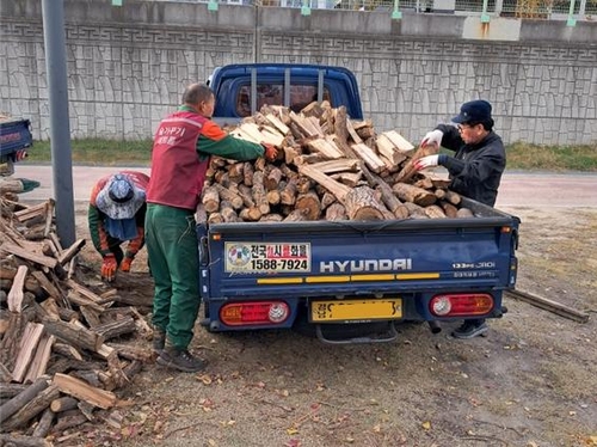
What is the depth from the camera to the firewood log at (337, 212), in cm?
415.2
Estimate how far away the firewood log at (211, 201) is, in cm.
414.1
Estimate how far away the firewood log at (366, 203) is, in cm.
396.5
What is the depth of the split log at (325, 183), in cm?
434.4
